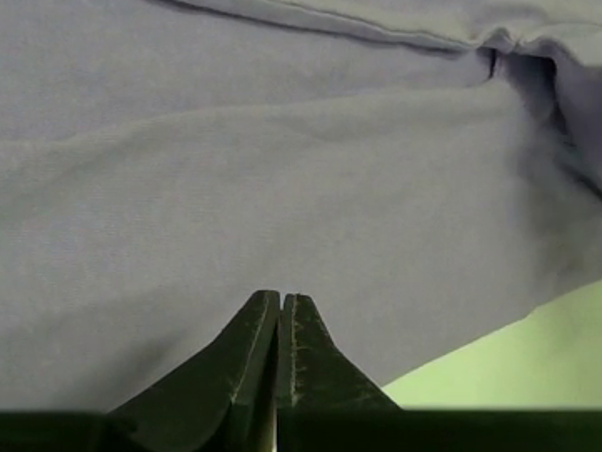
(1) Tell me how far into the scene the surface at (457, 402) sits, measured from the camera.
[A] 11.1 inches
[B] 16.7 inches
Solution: A
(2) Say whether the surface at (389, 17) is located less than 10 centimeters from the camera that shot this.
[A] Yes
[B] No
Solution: B
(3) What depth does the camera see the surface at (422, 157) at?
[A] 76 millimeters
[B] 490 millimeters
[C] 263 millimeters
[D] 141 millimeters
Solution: C
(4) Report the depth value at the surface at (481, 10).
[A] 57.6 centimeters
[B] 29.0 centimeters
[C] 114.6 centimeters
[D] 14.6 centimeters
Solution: B
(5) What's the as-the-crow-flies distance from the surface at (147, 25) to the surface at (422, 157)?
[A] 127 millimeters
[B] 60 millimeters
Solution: A
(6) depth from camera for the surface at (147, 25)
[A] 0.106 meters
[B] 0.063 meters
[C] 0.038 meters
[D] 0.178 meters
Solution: D
